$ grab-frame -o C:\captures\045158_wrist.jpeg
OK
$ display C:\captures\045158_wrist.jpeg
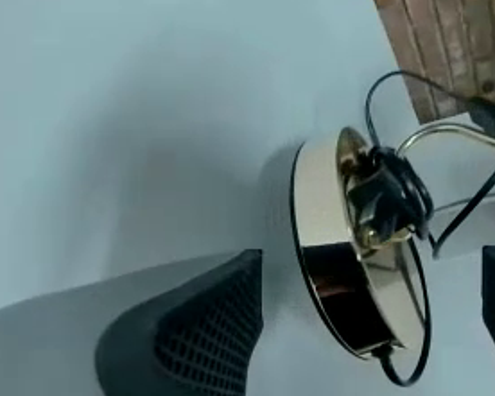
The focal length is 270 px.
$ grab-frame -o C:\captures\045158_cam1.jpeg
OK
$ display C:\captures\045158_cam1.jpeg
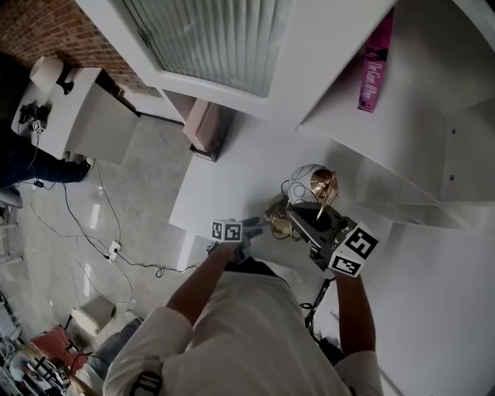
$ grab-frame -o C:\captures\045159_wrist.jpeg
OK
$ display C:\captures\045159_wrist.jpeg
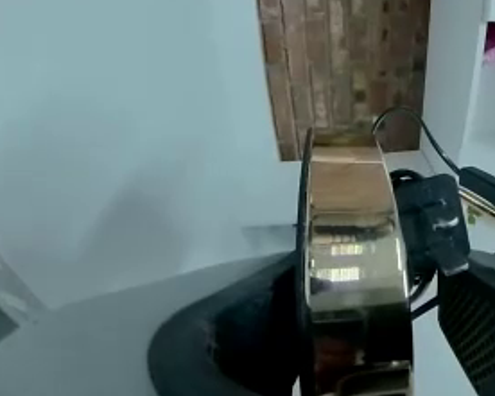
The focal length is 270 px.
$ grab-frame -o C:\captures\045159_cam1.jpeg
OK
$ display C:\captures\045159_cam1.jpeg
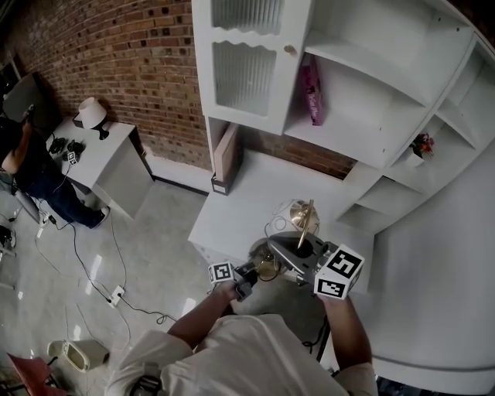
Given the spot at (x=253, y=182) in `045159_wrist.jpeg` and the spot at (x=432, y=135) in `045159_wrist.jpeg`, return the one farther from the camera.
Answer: spot at (x=253, y=182) in `045159_wrist.jpeg`
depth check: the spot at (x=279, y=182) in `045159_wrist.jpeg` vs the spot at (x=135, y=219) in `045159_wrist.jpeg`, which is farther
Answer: spot at (x=279, y=182) in `045159_wrist.jpeg`
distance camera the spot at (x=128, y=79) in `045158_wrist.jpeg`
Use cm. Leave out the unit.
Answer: 14.9
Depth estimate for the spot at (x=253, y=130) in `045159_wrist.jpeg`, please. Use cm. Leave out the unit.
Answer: 72.7
